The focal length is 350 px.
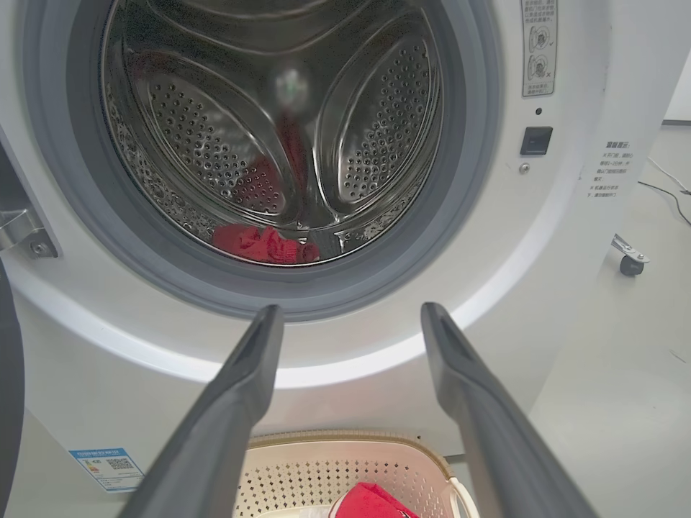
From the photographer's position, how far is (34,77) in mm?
208

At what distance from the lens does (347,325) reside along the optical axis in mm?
321

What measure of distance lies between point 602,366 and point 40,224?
2.960 ft

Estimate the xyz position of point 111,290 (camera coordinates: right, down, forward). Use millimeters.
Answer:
(-190, 26, 283)

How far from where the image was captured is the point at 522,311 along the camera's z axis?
0.319 meters

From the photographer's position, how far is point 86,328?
0.287 meters

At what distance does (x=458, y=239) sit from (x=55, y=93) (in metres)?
0.302

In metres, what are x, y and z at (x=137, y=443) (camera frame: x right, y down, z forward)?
(-0.233, 0.208, 0.379)

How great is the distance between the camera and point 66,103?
220 millimetres

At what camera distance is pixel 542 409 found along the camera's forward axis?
1.934 ft

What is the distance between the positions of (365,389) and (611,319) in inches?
30.59

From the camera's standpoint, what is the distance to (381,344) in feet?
1.108

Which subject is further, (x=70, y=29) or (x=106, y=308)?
(x=106, y=308)

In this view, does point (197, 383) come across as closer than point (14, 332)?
No

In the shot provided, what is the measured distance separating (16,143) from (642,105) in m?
0.415

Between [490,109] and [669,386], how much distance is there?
781 millimetres

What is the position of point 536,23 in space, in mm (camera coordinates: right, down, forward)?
(125, -154, 229)

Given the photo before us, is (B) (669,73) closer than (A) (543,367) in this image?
Yes

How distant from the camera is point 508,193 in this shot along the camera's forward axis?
28.4 centimetres

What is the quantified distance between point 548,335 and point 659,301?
867 millimetres

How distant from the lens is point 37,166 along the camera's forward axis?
0.762ft
